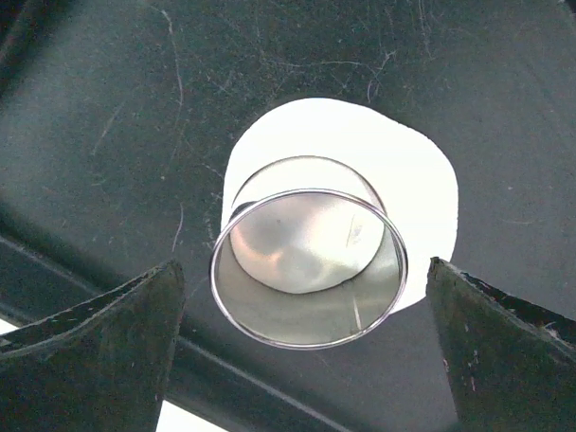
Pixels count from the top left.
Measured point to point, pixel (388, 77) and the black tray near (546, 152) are 7 cm apart.
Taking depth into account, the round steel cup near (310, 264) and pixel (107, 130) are 10 cm apart.
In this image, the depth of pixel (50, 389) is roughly 7 cm.
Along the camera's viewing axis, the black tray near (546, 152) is 16 cm out.
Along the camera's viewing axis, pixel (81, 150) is 16 cm out.
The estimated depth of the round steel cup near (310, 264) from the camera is 18 cm.
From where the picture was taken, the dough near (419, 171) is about 16 cm away.
